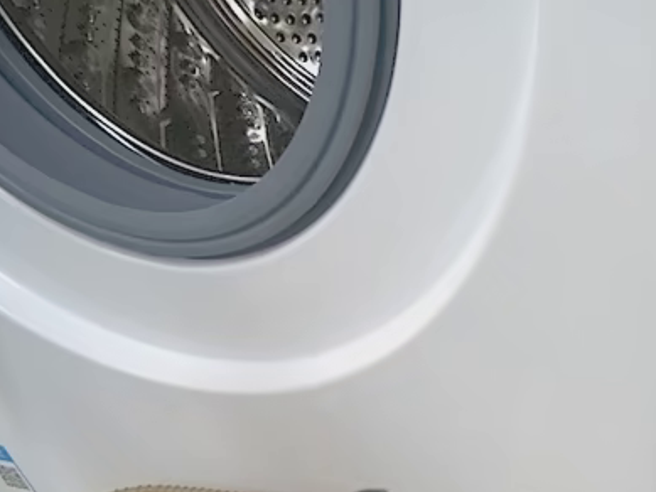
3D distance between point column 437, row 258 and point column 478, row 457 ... 4.5 in.
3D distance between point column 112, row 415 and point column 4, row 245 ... 4.7 in.
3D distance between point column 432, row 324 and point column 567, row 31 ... 6.0 in.
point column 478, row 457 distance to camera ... 16.8 in.
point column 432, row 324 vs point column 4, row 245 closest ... Point column 432, row 324.
